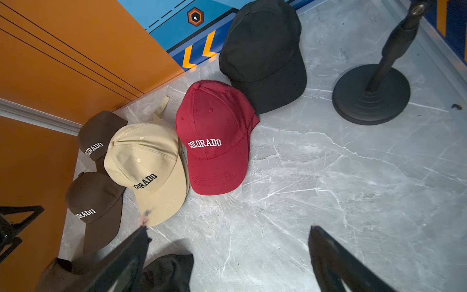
[request] Which way in the image would the red cap at <218, 120> need to slide to cover the brown COLORADO cap at <96, 133>, right or left?
[reply] left
[request] Were the wrist camera rolled upside down about its lens axis, would the red cap at <218, 120> show up to the left or right of the beige cap at <143, 163>?
[reply] left
[request] Does the red cap at <218, 120> miss out on being the more distant of it and the brown COLORADO cap at <96, 133> from the lens?
[reply] yes
